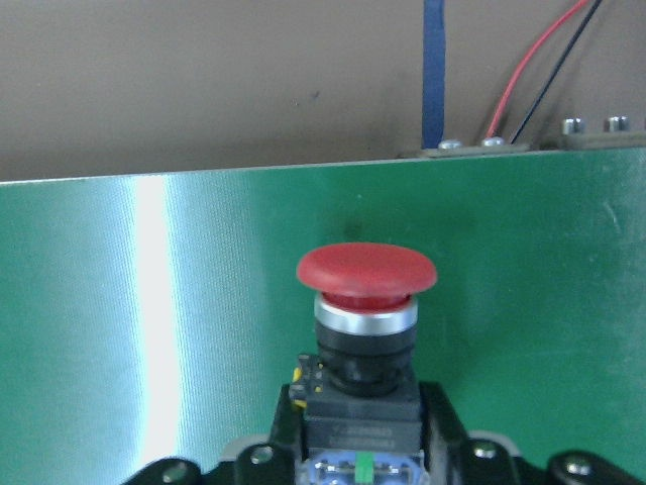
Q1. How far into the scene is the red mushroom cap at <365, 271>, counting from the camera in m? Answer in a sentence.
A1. The range from the camera to the red mushroom cap at <365, 271> is 0.134 m.

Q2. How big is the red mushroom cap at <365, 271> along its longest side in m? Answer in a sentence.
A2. The maximum extent of the red mushroom cap at <365, 271> is roughly 0.041 m.

